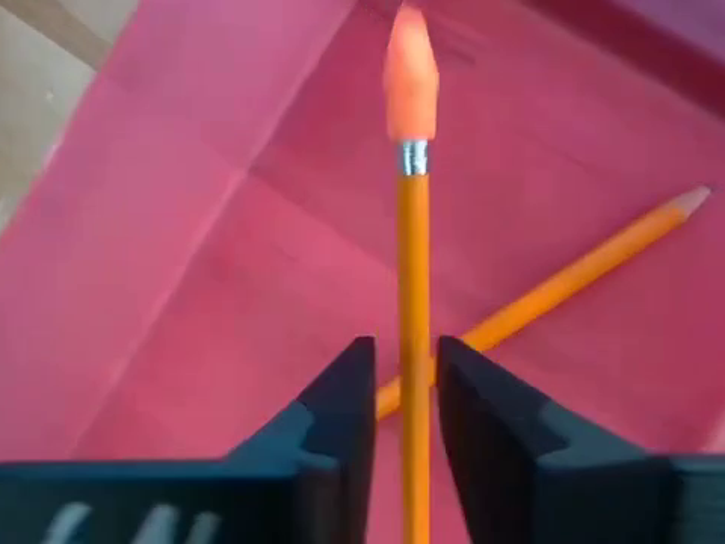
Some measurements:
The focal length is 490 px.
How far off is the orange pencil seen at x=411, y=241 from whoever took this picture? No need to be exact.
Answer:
It's about 4 inches away.
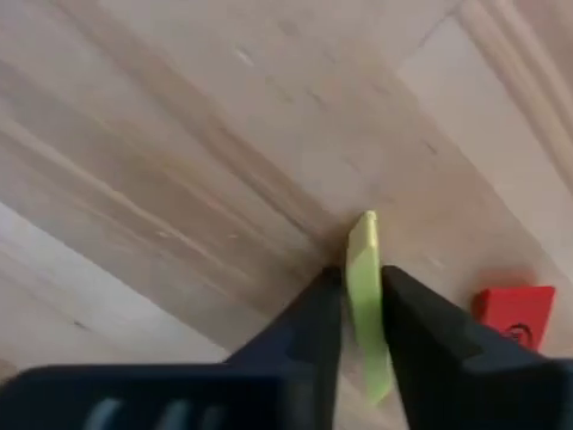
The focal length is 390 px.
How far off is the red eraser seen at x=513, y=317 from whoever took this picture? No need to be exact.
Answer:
It's about 4 inches away.
